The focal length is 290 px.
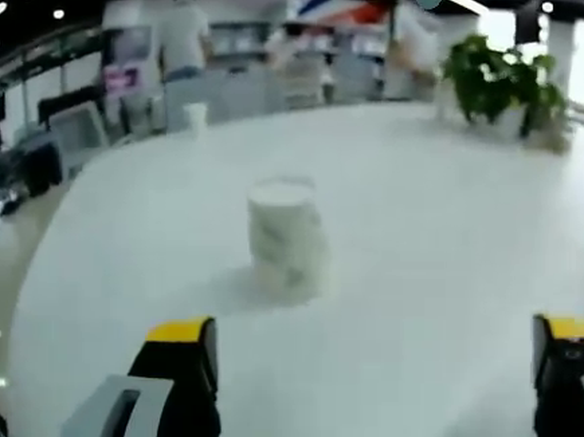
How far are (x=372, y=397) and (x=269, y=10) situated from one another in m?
5.47

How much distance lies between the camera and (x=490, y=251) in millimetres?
240

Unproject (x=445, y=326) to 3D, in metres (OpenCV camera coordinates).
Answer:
(0.108, 0.083, 0.178)

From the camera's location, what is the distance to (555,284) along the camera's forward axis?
178 millimetres

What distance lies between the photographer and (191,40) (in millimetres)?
1822

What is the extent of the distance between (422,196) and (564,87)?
563.2 centimetres

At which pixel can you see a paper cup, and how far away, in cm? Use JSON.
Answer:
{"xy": [286, 237], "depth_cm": 19.5}

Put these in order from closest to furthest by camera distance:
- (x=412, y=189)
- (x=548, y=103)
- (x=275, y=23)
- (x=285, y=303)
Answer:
(x=285, y=303) → (x=412, y=189) → (x=548, y=103) → (x=275, y=23)

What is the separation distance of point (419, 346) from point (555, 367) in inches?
4.93

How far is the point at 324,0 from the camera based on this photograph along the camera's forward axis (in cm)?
430.5

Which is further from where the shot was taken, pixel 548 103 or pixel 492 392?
pixel 548 103

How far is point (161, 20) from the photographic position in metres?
1.72

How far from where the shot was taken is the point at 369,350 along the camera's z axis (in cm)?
17.4

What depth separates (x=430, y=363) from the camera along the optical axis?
155 mm

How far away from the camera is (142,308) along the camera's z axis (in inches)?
8.80

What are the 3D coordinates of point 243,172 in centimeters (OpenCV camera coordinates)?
(-8.5, -7.7, 48.4)

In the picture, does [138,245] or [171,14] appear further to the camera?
[171,14]

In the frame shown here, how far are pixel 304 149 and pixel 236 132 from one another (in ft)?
0.92
